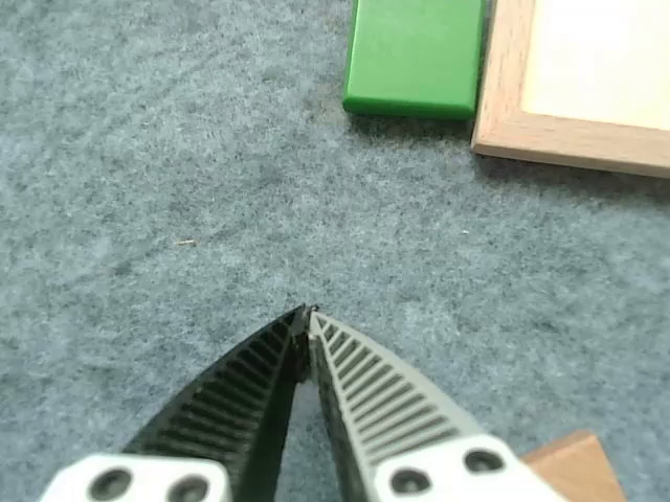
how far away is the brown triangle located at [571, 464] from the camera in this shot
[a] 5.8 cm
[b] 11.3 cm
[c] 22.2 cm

b

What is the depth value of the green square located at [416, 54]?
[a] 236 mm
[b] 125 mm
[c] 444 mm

b

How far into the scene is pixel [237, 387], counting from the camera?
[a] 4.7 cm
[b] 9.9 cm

b

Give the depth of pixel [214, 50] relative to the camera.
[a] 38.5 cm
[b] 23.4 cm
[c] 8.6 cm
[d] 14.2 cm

d

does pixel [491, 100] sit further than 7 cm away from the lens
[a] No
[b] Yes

b

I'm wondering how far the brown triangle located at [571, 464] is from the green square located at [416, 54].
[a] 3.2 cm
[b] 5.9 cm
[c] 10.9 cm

c

